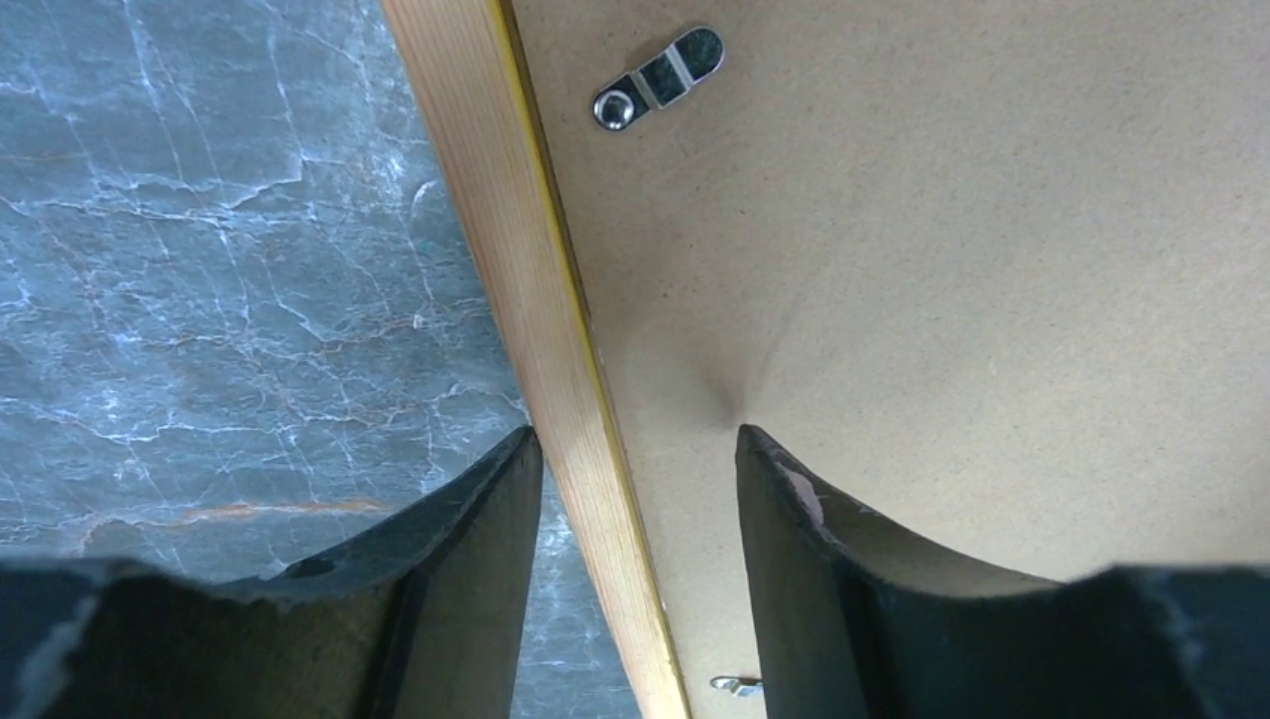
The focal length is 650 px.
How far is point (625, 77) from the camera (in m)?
0.112
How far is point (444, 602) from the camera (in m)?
0.074
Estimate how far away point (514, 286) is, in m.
0.135
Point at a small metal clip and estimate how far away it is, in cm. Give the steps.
Pixel: (659, 83)
Endpoints: (599, 122), (720, 39)
Size in the image = √((720 - 599)² + (122 - 39)²) = 147 px
Actual size ≈ 2.5 cm
Distance from the camera = focal length · actual size / size in the image = 650 · 2.5 / 147 = 11.1 cm
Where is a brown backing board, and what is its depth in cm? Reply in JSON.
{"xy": [923, 250], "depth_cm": 13.8}
